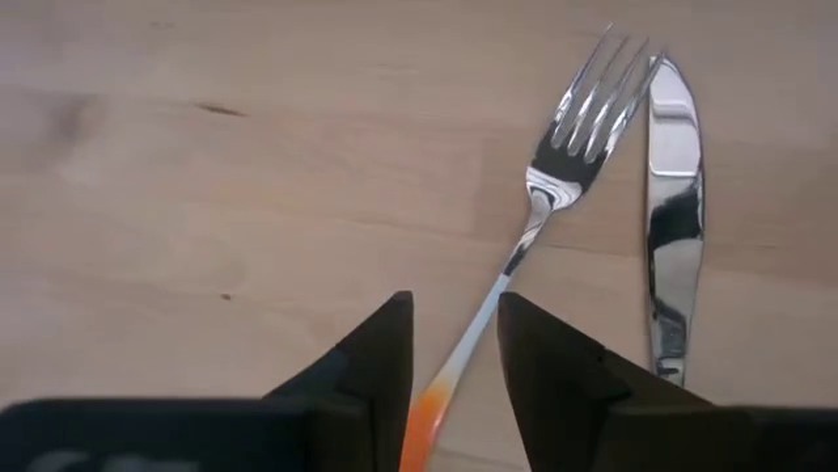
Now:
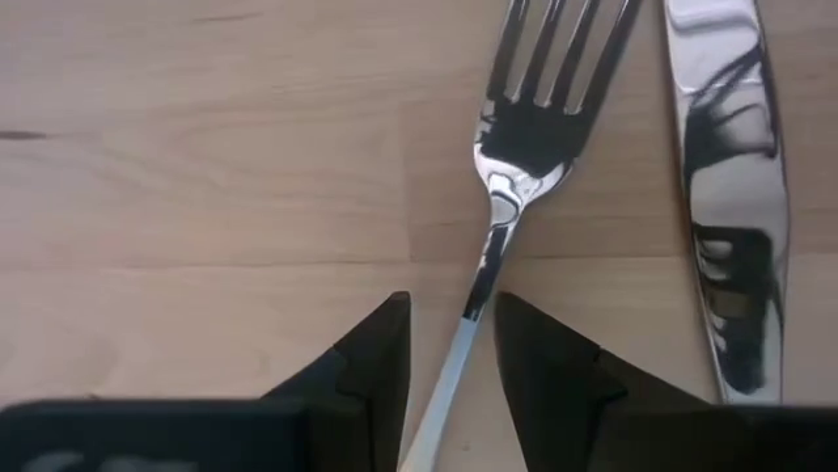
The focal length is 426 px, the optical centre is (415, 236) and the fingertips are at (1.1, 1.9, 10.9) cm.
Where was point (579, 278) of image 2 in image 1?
[579, 263]
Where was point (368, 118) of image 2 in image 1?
[461, 143]
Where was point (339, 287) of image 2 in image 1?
[416, 247]
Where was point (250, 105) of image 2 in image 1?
[387, 120]
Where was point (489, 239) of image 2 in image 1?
[524, 229]
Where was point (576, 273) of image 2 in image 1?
[577, 260]
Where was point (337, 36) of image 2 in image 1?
[454, 91]
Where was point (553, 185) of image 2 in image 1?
[571, 203]
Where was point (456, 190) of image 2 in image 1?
[508, 196]
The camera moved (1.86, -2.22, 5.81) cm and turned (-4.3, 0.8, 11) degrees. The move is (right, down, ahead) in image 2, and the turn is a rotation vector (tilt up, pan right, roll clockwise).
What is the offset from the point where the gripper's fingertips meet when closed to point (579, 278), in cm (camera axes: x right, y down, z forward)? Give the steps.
Same point in image 1: (579, 263)
Lens distortion: small
Corrected for the turn = (579, 263) rotated by (4.3, -0.8, -11) degrees = (571, 200)
Shift in y = 200 - 278 = -78 px
Pixels from centre = 200 - 236 = -36 px
Depth = (focal length * move down - pixels from centre * move ahead) / shift = (426 * (-2.22) - (-36) * 5.81) / (-78) = (-945.72 - (-209.16)) / (-78) = -736.56 / (-78) = 9.4 cm
Right of the camera = (x - centre x) * depth / focal length = (579 - 415) * 9.4 / 426 = 3.6 cm
Down from the camera = (y - centre y) * depth / focal length = (278 - 236) * 9.4 / 426 = 0.9 cm
Offset = (right, down, depth) - fingertips = (3.6, 0.9, 9.4) - (1.1, 1.9, 10.9) = (2.5, -1.0, -1.5) cm
Between the fingers? maybe
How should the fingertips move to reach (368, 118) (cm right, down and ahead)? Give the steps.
Same point in image 1: (461, 143)
Lens distortion: small
Corrected for the turn = (461, 143) rotated by (4.3, -0.8, -11) degrees = (434, 102)
Shift in x = 434 - 368 = 66 px
Pixels from centre = 434 - 415 = 19 px
Depth = (focal length * move right - pixels from centre * move ahead) / shift = (426 * 1.86 - 19 * 5.81) / 66 = (792.36 - 110.39) / 66 = 681.97 / 66 = 10.3 cm
Right of the camera = (x - centre x) * depth / focal length = (368 - 415) * 10.3 / 426 = -1.1 cm
Down from the camera = (y - centre y) * depth / focal length = (118 - 236) * 10.3 / 426 = -2.9 cm
Offset = (right, down, depth) - fingertips = (-1.1, -2.9, 10.3) - (1.1, 1.9, 10.9) = (-2.2, -4.8, -0.6) cm
Between the fingers? no
